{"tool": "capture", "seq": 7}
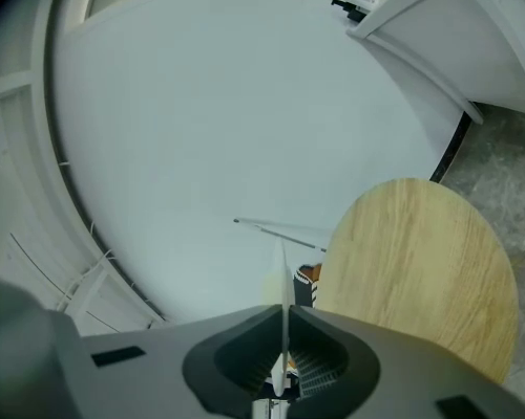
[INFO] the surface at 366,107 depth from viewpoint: 53 cm
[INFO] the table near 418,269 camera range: 16 cm
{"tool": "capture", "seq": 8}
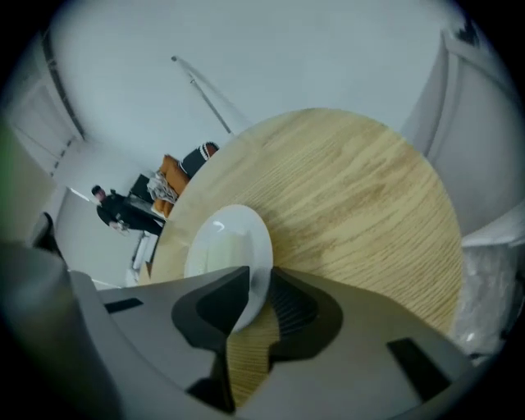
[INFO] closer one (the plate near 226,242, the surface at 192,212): the plate near 226,242
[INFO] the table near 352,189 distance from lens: 10 cm
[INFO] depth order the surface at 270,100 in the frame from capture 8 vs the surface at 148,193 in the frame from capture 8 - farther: the surface at 148,193 in the frame from capture 8
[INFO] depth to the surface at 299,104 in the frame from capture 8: 45 cm
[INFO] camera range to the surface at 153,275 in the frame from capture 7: 159 cm
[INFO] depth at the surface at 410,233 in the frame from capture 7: 19 cm
